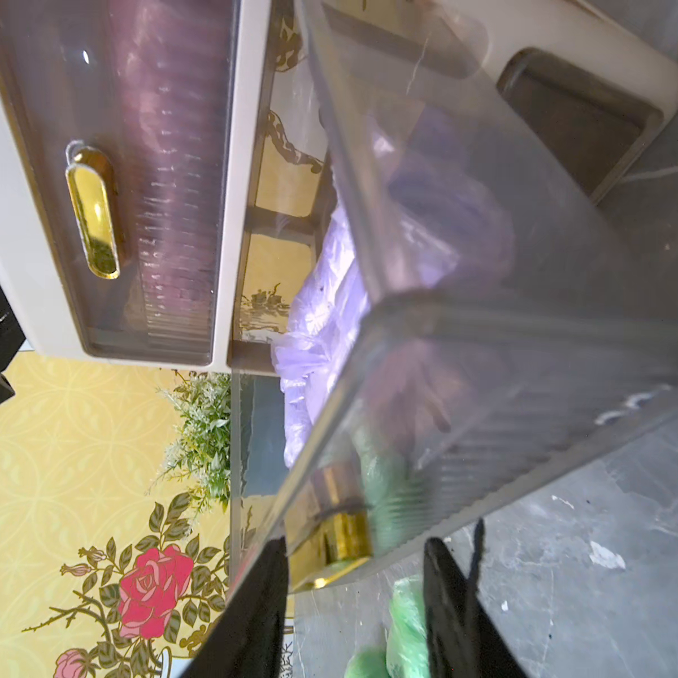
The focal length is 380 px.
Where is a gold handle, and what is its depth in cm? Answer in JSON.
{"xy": [90, 177], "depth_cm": 15.3}
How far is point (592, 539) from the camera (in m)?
0.160
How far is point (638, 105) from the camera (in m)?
0.142
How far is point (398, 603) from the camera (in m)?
0.234
